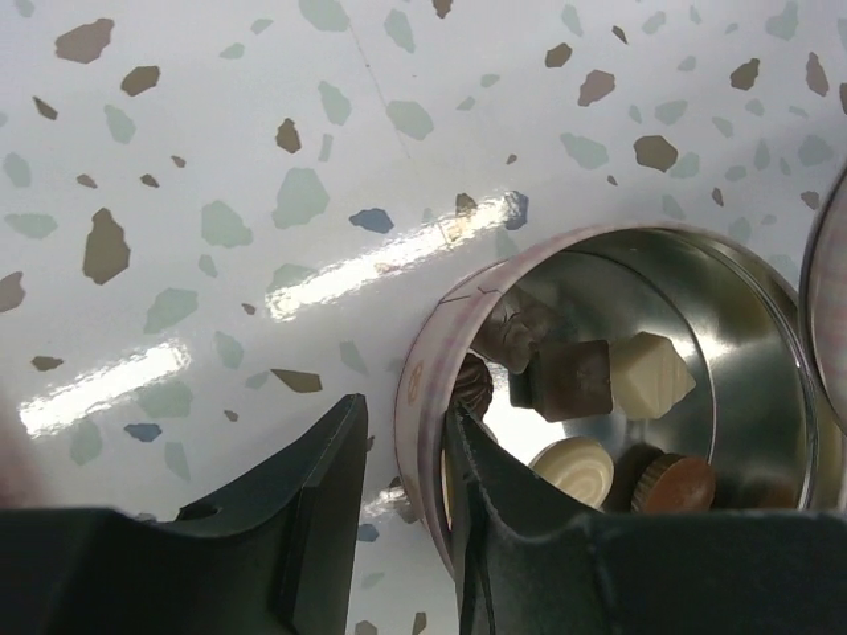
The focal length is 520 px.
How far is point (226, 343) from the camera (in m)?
0.181
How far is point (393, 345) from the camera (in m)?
0.194
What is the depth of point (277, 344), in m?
0.185
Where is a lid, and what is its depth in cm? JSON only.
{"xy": [818, 303], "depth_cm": 14.3}
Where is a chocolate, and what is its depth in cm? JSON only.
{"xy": [569, 371], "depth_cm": 18.0}
